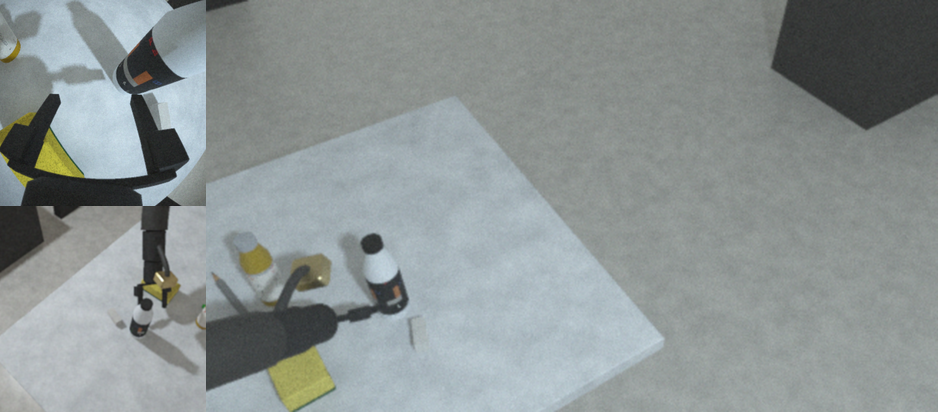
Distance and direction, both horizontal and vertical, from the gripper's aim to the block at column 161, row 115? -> 3.6 inches right, 1.6 inches down.
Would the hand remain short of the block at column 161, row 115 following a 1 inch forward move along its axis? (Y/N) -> N.
